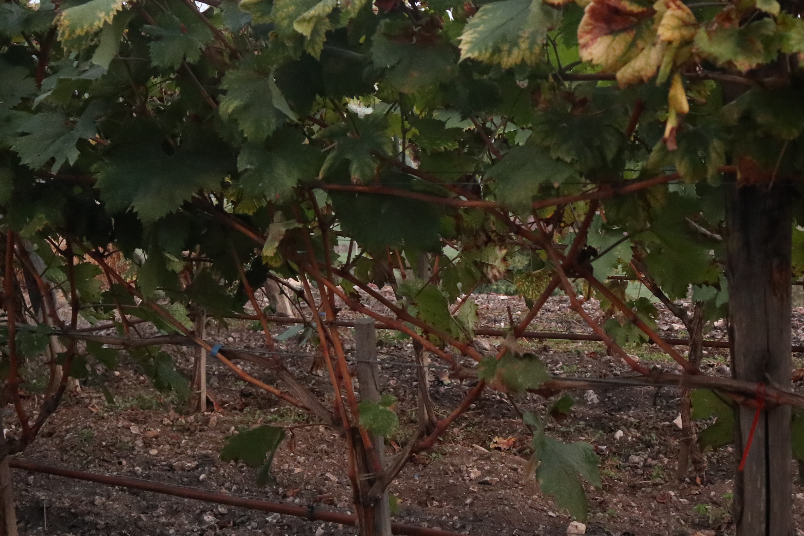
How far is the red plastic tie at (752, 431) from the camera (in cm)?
170.1
